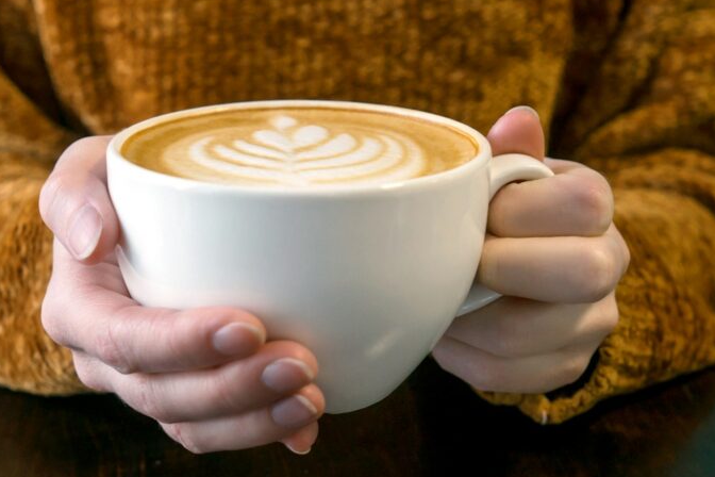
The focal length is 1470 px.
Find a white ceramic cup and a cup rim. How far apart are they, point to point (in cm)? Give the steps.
White ceramic cup: at (319, 255), depth ~ 41.7 cm
Cup rim: at (297, 191), depth ~ 41.0 cm
Gap across the image ~ 1.9 cm
Depth gap = 41.7 - 41.0 = 0.7 cm
Total distance = sqrt(gap across the image**2 + depth gap**2) = sqrt(1.9**2 + 0.7**2) = 2.0 cm
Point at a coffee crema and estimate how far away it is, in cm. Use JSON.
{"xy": [300, 145], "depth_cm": 47.7}
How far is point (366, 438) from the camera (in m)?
0.534
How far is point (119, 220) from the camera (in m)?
0.454
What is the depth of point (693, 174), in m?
0.685
